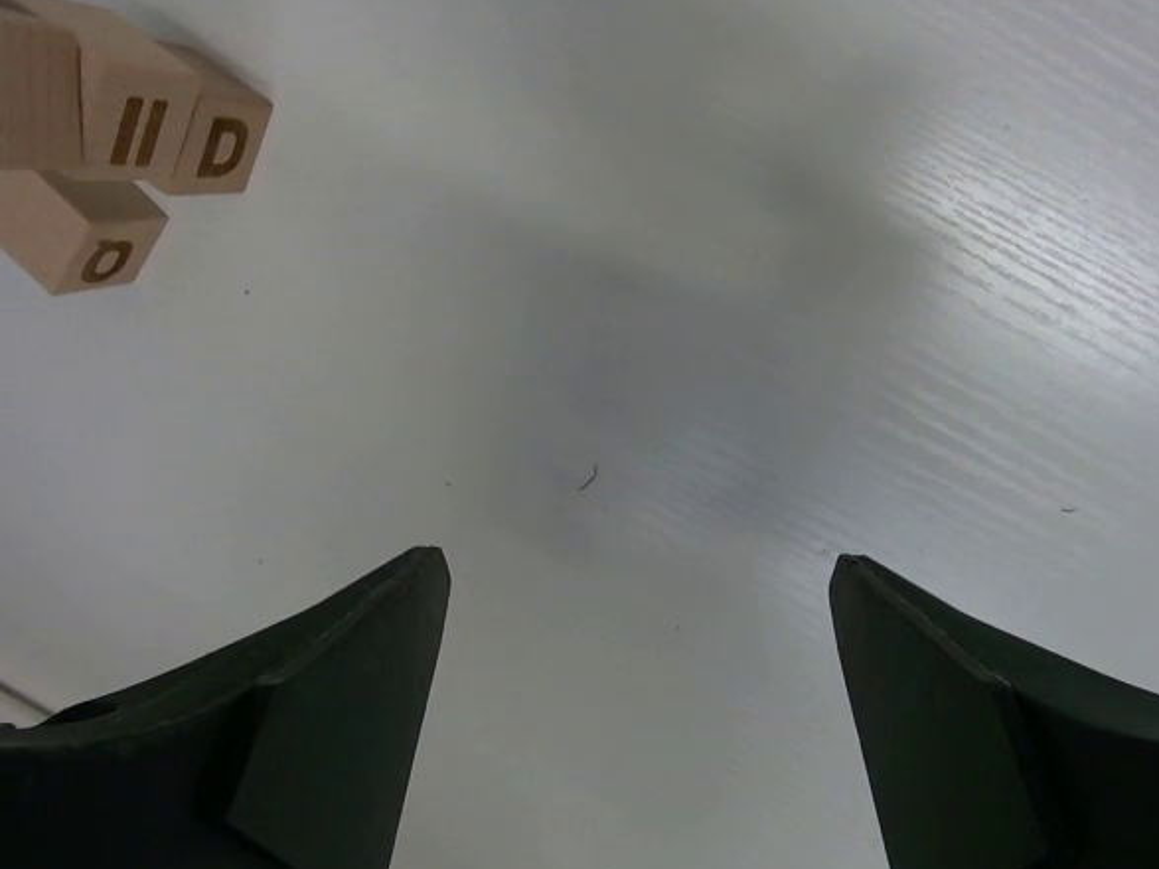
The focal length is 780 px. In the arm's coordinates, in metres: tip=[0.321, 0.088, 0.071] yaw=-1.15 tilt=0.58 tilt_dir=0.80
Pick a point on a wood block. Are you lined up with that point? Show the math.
Wood block: at (81, 236)
Spot straight below the gripper: (703, 443)
Gap right in the picture ~ -0.179 m
Gap up in the picture ~ 0.060 m
Picture right, in the arm's axes = (cos(yaw), sin(yaw)) = (cos(-1.15), sin(-1.15)) = (0.408, -0.913)
Picture up, in the arm's axes = (-sin(yaw), cos(yaw)) = (0.913, 0.408)
Move = gap right * picture right + gap up * picture up = -0.179 * (0.408, -0.913) + 0.060 * (0.913, 0.408) = (-0.018, 0.188) m
Target = tip + move = (0.321, 0.088) + (-0.018, 0.188) = (0.303, 0.276) m
Distance to move = sqrt((-0.018)**2 + 0.188**2) = 0.189 m
Lined up (within 0.02 m)? 0.189 >= 0.02, so no
